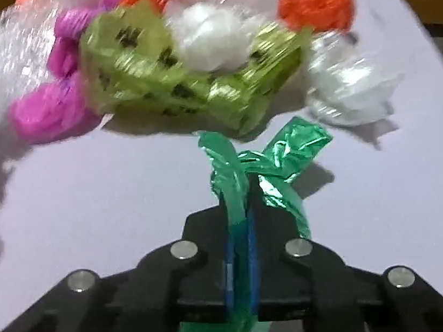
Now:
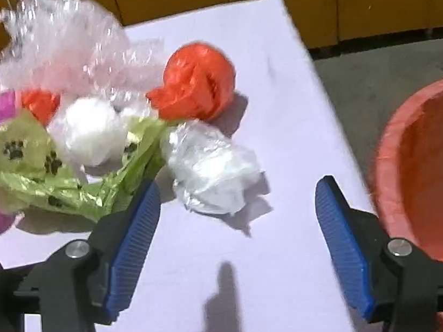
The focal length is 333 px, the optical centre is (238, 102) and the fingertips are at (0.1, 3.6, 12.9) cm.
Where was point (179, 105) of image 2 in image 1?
[318, 19]
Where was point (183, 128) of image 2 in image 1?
[330, 35]
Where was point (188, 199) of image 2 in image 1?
[319, 109]
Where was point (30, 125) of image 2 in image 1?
[148, 17]
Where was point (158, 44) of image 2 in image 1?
out of view
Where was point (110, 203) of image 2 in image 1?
[248, 98]
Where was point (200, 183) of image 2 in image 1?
[346, 89]
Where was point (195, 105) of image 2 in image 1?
[332, 23]
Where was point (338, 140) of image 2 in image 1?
out of view
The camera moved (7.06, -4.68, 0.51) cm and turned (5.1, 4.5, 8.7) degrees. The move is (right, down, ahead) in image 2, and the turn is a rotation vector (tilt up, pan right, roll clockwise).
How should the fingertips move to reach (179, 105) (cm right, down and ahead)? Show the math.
Same point in image 1: (318, 19)
Lens distortion: small
With the camera's turn undone = (318, 19) rotated by (-5.1, -4.5, -8.7) degrees = (279, 42)
Shift in x = 279 - 179 = 100 px
Pixels from centre = 279 - 238 = 41 px
Depth = (focal length * move right - pixels from centre * move ahead) / shift = (333 * 7.06 - 41 * 0.51) / 100 = (2350.98 - 20.91) / 100 = 2330.07 / 100 = 23.3 cm
Right of the camera = (x - centre x) * depth / focal length = (179 - 238) * 23.3 / 333 = -4.1 cm
Down from the camera = (y - centre y) * depth / focal length = (105 - 102) * 23.3 / 333 = 0.2 cm
From the fingertips = (right, down, depth) - fingertips = (-4.1, 0.2, 23.3) - (0.1, 3.6, 12.9) = (-4.2, -3.4, 10.4) cm
Would closing now pinch that exact spot? no
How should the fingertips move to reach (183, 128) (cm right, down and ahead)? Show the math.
Same point in image 1: (330, 35)
Lens distortion: small
With the camera's turn undone = (330, 35) rotated by (-5.1, -4.5, -8.7) degrees = (293, 55)
Shift in x = 293 - 183 = 110 px
Pixels from centre = 293 - 238 = 55 px
Depth = (focal length * move right - pixels from centre * move ahead) / shift = (333 * 7.06 - 55 * 0.51) / 110 = (2350.98 - 28.05) / 110 = 2322.93 / 110 = 21.1 cm
Right of the camera = (x - centre x) * depth / focal length = (183 - 238) * 21.1 / 333 = -3.5 cm
Down from the camera = (y - centre y) * depth / focal length = (128 - 102) * 21.1 / 333 = 1.6 cm
From the fingertips = (right, down, depth) - fingertips = (-3.5, 1.6, 21.1) - (0.1, 3.6, 12.9) = (-3.6, -2.0, 8.2) cm
Would closing now pinch that exact spot? no
